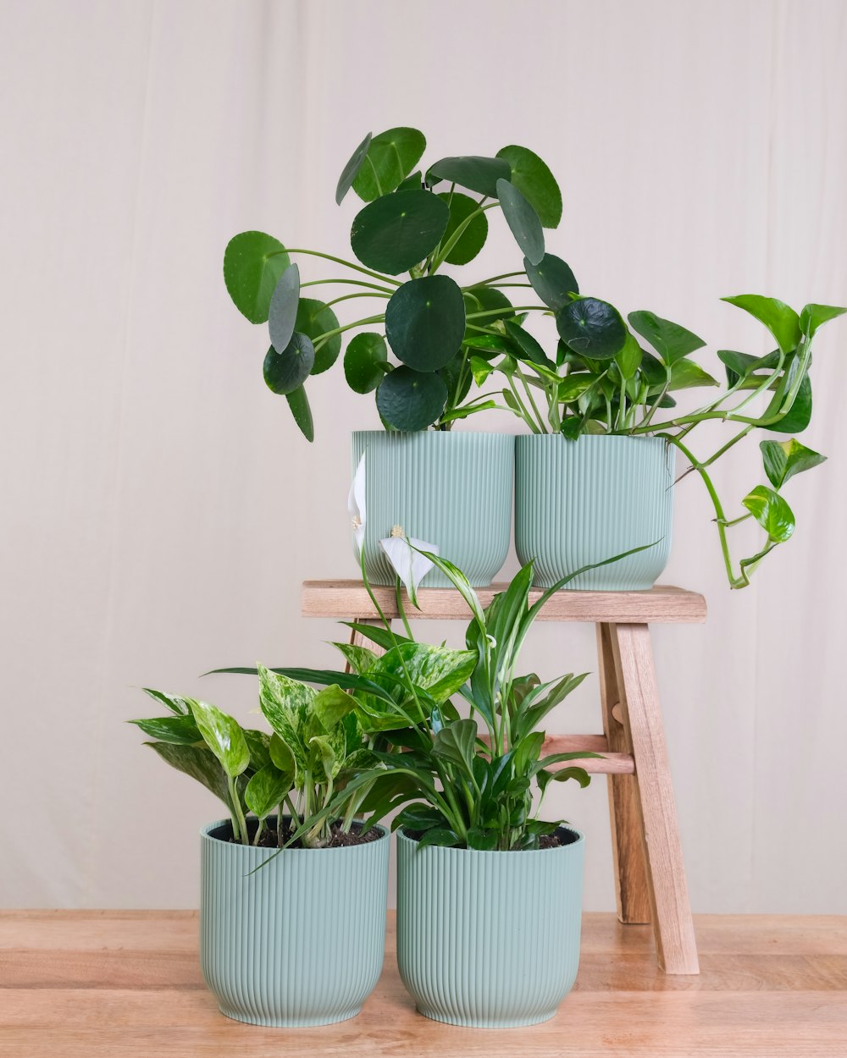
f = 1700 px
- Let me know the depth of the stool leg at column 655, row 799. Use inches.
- approximately 57.9 inches
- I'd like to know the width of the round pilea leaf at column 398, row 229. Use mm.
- approximately 82 millimetres
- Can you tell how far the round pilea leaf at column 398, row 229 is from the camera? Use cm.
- approximately 135.7 centimetres
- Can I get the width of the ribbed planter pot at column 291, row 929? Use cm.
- approximately 14.1 centimetres
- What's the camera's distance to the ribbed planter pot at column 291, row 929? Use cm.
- approximately 129.5 centimetres
